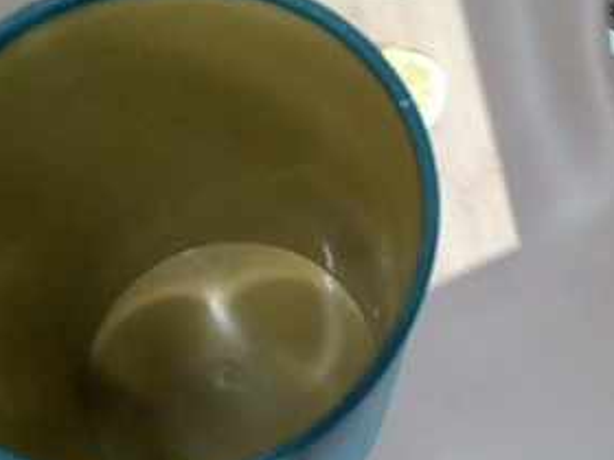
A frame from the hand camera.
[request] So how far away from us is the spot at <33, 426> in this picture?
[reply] roughly 16.1 centimeters
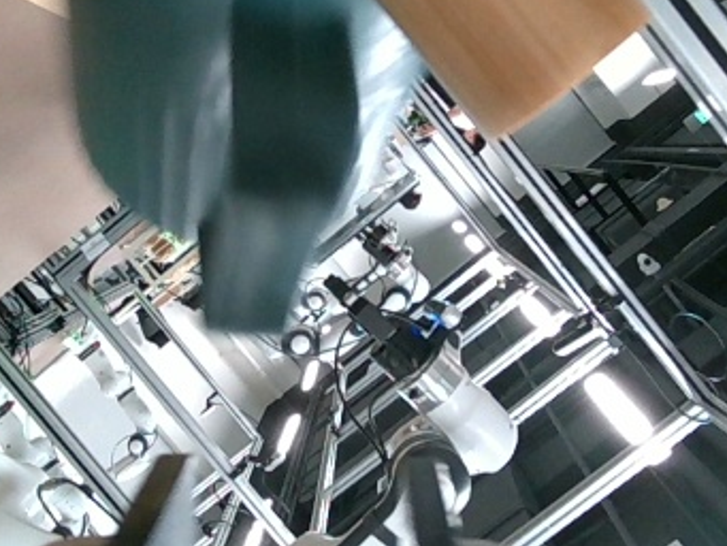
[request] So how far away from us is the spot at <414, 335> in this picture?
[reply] roughly 110.9 centimeters
